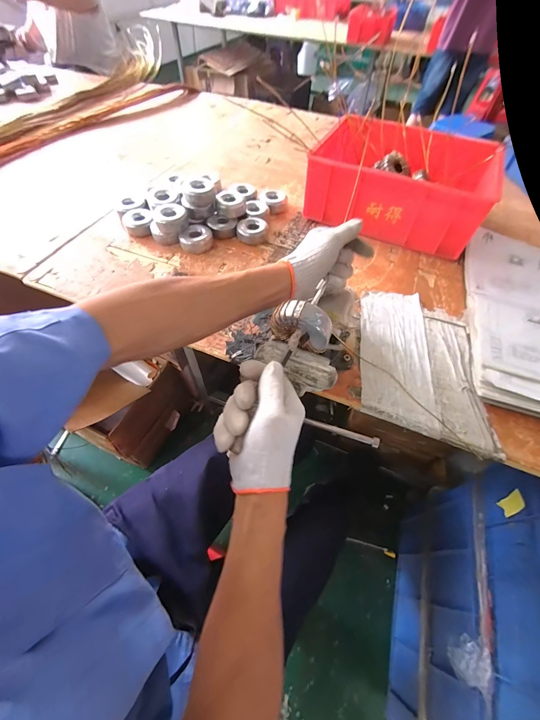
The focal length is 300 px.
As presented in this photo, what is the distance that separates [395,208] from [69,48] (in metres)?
2.068

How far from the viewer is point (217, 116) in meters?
1.125

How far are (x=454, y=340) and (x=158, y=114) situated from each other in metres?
1.314

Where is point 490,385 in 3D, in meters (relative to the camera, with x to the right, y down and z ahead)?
(0.351, 0.040, 0.472)

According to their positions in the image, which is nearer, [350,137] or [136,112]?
[350,137]

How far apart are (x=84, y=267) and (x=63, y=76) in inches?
58.64

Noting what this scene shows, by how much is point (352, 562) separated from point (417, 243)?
3.172ft

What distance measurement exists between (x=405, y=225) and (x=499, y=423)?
456mm

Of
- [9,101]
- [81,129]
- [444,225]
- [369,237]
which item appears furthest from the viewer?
[9,101]

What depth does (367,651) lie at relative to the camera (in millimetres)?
846

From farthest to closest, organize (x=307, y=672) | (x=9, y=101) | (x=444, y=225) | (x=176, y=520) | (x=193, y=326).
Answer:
(x=9, y=101), (x=307, y=672), (x=444, y=225), (x=176, y=520), (x=193, y=326)

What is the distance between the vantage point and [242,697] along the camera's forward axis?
23.4 cm

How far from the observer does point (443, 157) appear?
715 millimetres

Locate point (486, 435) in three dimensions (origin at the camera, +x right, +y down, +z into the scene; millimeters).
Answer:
(329, 114, 452)

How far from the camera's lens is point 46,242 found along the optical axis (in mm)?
705

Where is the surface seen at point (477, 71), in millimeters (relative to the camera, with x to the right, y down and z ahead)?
(1195, -1657, 1708)

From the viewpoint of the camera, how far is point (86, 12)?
142.9 cm

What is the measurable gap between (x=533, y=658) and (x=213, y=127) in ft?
5.123

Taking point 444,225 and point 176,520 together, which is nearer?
point 176,520

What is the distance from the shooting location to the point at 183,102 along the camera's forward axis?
4.037ft

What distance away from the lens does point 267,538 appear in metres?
0.292

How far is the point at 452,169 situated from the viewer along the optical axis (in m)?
0.721

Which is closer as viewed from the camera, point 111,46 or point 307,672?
point 307,672
